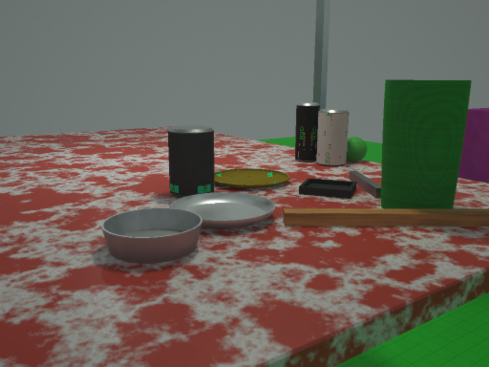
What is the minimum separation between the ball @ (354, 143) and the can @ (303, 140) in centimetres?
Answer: 5.3cm.
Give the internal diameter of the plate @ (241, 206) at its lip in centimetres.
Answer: 14.3cm.
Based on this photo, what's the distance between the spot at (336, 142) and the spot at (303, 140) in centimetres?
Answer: 8.5cm.
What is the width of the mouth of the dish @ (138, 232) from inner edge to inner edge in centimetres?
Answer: 10.7cm.
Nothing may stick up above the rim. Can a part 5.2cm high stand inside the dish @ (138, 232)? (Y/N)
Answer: N.
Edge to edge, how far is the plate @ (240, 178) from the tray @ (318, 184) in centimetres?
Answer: 3.4cm.
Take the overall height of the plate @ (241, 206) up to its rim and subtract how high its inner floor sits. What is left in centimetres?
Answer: 1.3cm.
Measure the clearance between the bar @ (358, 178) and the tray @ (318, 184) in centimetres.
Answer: 1.2cm.
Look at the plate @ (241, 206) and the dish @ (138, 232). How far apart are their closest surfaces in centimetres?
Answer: 1.2cm.
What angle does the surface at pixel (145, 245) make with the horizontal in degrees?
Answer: 78°.
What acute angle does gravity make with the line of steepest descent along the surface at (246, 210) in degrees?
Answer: 90°.
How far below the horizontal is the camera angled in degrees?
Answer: 13°.
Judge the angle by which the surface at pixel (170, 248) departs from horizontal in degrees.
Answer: 77°.
